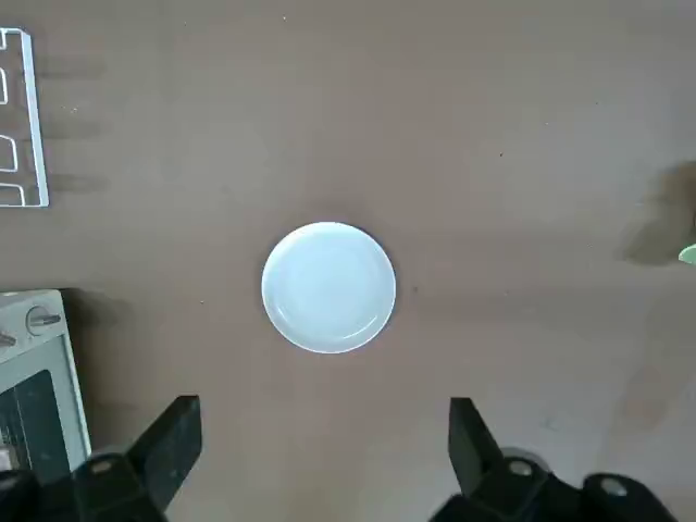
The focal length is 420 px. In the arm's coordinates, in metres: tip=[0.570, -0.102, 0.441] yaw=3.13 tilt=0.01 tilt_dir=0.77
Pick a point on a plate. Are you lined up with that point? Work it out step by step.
Plate: pixel (330, 280)
Where the gripper would land: (351, 262)
Offset right in the image ≈ -0.031 m
Offset up in the image ≈ -0.025 m
Image right, in the arm's axes = (cos(yaw), sin(yaw)) = (cos(3.13), sin(3.13)) = (-1.000, 0.012)
Image up, in the arm's axes = (-sin(yaw), cos(yaw)) = (-0.012, -1.000)
Move = offset right × image right + offset up × image up = -0.031 × (-1.000, 0.012) + (-0.025) × (-0.012, -1.000) = (0.031, 0.025) m
New position = tip + move = (0.570, -0.102) + (0.031, 0.025) = (0.601, -0.077) m
Length of the move = √(0.031² + 0.025²) = 0.040 m
Lined up (within 0.02 m)? 0.040 ≥ 0.02, so no
